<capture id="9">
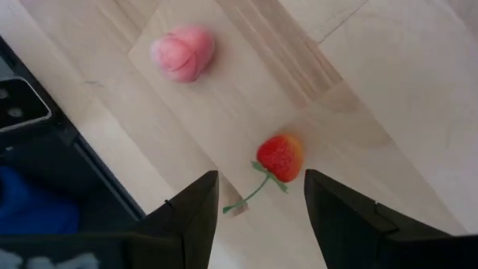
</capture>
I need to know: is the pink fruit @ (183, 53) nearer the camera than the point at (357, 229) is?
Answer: no
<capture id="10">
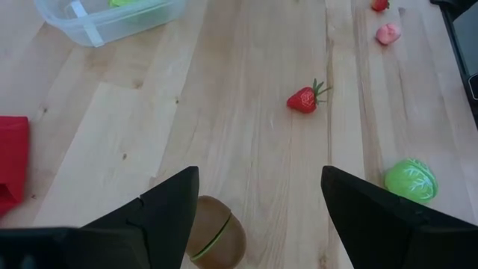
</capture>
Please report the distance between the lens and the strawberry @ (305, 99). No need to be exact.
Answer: About 29 cm.
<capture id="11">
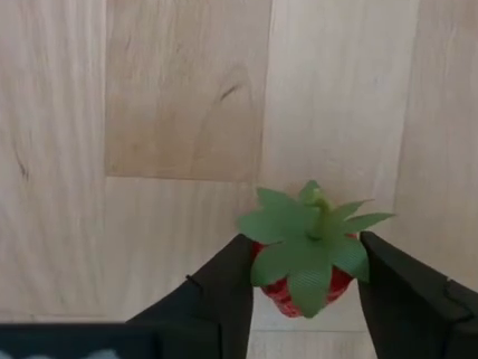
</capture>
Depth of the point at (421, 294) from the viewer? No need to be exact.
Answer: The camera is 6 cm from the point at (421, 294).
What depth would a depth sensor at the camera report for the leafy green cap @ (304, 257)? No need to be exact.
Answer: That's 9 cm.
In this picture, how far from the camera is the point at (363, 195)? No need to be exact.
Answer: It's roughly 12 cm from the lens.
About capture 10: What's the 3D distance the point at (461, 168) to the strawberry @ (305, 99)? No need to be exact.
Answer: Roughly 23 cm in a straight line.
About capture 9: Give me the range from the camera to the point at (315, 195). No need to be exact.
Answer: About 9 cm.
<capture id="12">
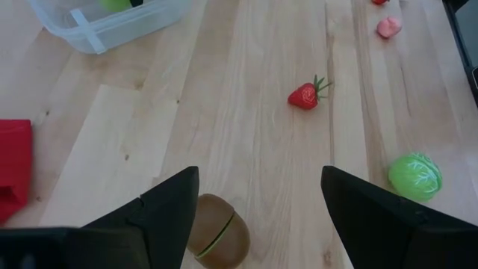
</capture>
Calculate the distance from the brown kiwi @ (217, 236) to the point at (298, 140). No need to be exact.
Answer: Just about 15 cm.
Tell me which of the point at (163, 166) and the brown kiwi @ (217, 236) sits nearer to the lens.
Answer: Going with the brown kiwi @ (217, 236).
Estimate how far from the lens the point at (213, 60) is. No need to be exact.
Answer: It's about 32 cm away.
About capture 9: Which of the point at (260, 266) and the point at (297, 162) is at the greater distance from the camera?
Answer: The point at (260, 266) is the farther one.
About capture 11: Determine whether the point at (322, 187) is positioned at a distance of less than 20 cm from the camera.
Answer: yes
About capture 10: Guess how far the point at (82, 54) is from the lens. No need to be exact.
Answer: I'd say 29 cm.
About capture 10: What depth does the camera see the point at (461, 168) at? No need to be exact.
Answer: Depth: 32 cm.
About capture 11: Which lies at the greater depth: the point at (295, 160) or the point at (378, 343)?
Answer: The point at (295, 160) is farther.
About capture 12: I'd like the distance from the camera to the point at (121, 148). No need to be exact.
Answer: 25 cm.
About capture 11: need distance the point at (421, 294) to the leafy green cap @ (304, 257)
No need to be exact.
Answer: approx 3 cm
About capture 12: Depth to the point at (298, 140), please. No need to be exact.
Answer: Roughly 29 cm from the viewpoint.
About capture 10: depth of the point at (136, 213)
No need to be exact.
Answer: Roughly 6 cm.
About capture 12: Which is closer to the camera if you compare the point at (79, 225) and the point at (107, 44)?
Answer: That's the point at (79, 225).
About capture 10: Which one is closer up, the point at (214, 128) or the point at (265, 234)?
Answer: The point at (265, 234).
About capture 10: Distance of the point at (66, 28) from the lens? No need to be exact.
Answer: 25 cm from the camera.
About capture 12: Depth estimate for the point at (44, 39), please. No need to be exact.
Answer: 29 cm.
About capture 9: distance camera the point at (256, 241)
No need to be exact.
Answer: About 18 cm.
